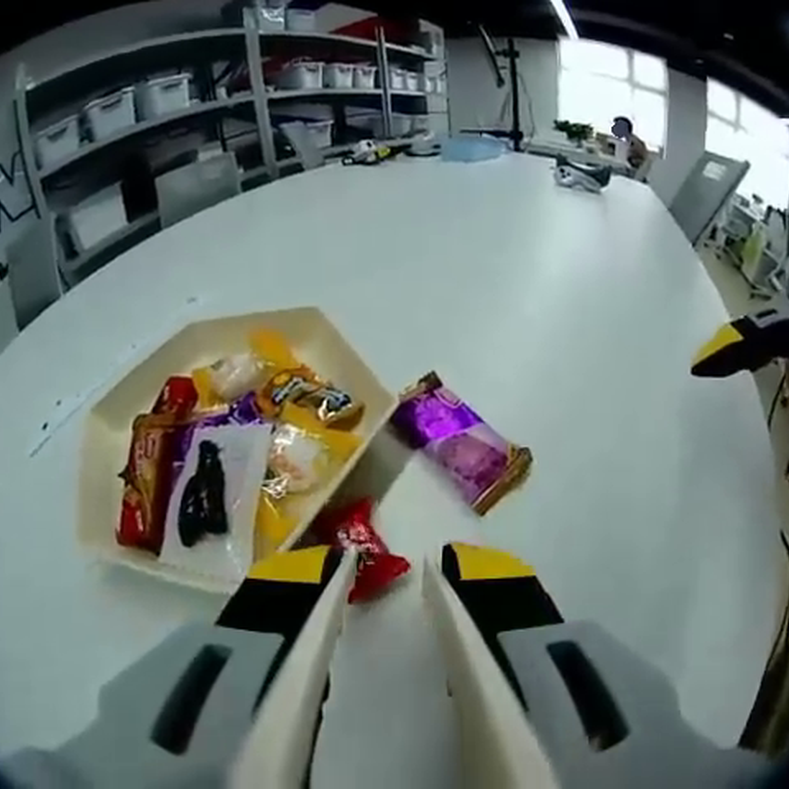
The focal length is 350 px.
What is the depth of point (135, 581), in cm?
13.7
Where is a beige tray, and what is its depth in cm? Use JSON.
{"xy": [204, 341], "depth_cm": 25.1}
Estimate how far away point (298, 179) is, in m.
0.904
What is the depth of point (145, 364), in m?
0.221
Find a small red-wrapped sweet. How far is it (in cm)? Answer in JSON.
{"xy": [342, 526], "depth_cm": 14.6}
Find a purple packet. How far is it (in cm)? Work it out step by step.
Pixel: (434, 423)
Opposite edges: (436, 462), (481, 417)
Size in the image = sqrt((481 - 436)**2 + (462 - 417)**2) = 64 px
Actual size ~ 3.4 cm
Depth = focal length * actual size / size in the image = 350 * 3.4 / 64 = 18.6 cm
